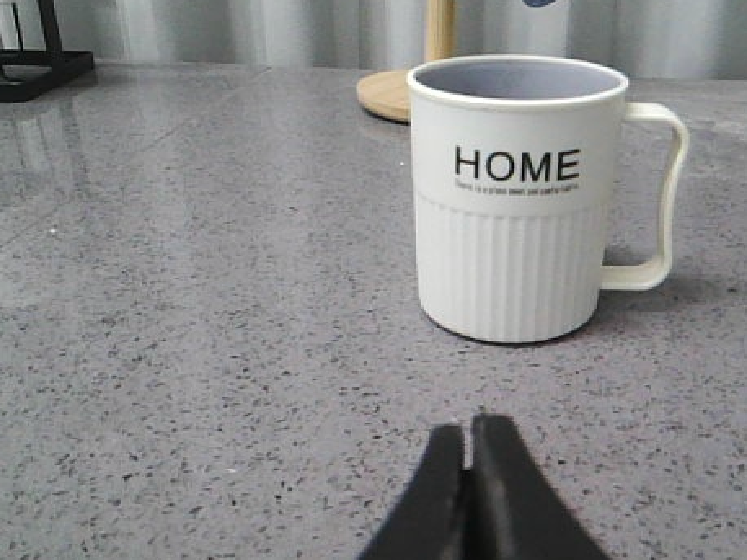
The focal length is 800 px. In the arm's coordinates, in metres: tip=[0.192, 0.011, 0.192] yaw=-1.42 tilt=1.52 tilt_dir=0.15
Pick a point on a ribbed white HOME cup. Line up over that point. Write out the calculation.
Ribbed white HOME cup: at (514, 200)
Where the gripper would land: below the picture
Error right in the picture ≈ 0.014 m
Error up in the picture ≈ 0.175 m
Picture right, in the arm's axes = (cos(yaw), sin(yaw)) = (cos(-1.42), sin(-1.42)) = (0.150, -0.989)
Picture up, in the arm's axes = (-sin(yaw), cos(yaw)) = (0.989, 0.150)
Move = error right · picture right + error up · picture up = 0.014 · (0.150, -0.989) + 0.175 · (0.989, 0.150) = (0.175, 0.012) m
Goal = tip + move = (0.192, 0.011) + (0.175, 0.012) = (0.367, 0.023) m
Distance to move = √(0.175² + 0.012²) = 0.175 m
Lined up already (within 0.02 m)? 0.175 ≥ 0.02, so no
